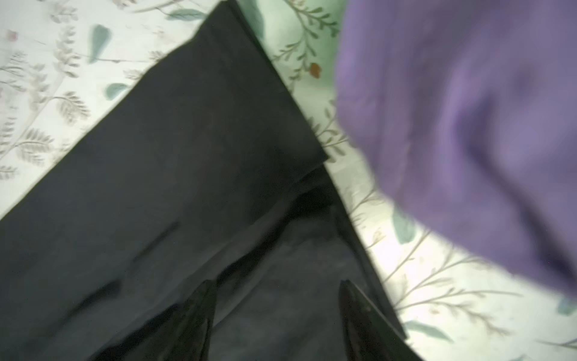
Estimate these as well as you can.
The distance separating the black cloth near column 187, row 156 from the fingertips is 114 millimetres.
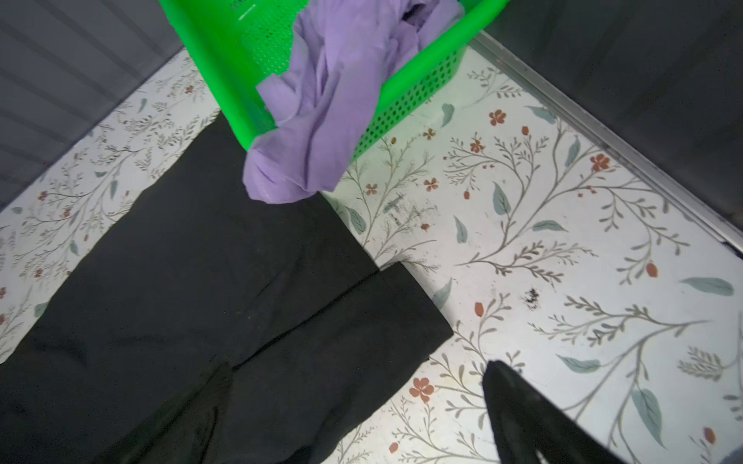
The distance separating the lavender t-shirt near column 333, row 100 from the fingertips is 172 millimetres.
